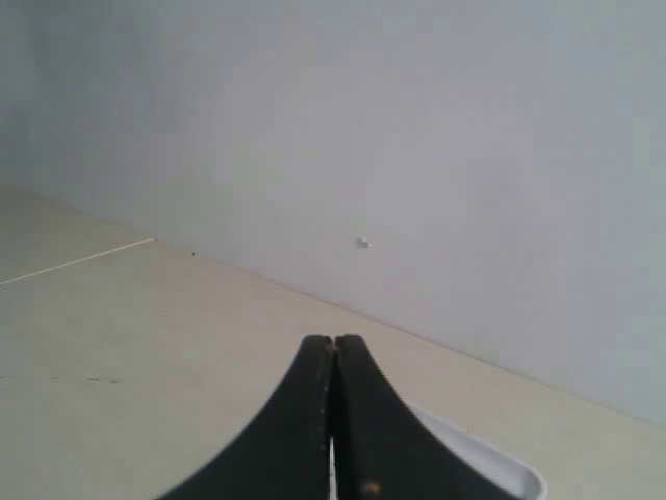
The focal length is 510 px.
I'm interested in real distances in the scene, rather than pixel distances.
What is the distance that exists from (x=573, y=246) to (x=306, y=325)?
1.250 feet

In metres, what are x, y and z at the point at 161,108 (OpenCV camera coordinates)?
(-0.301, -0.216, 0.915)

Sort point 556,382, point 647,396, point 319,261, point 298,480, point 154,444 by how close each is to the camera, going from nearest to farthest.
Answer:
point 298,480
point 154,444
point 647,396
point 556,382
point 319,261

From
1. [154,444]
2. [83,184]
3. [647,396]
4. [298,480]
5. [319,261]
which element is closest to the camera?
[298,480]

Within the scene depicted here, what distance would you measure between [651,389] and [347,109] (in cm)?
50.1

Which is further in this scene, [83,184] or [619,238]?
[83,184]

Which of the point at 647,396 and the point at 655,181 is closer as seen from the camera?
the point at 655,181

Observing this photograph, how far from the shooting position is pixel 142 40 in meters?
0.888

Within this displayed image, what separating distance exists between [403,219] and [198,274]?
0.402 meters

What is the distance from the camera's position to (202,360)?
0.666m

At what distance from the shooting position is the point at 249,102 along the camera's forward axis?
800 millimetres

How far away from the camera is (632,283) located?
0.566m

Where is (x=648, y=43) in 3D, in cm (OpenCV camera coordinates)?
(30.3, -17.9, 49.4)

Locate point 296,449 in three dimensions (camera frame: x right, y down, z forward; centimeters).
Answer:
(-0.5, 3.1, 7.2)

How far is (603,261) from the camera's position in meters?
0.577

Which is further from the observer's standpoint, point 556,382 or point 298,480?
point 556,382

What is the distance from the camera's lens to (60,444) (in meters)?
0.517

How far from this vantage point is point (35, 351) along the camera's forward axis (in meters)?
0.662

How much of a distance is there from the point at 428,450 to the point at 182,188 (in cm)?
93.3

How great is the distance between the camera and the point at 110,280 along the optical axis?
86.4cm

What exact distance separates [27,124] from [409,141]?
0.964 metres

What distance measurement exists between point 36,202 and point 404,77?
3.215 feet

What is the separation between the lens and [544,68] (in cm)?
55.0
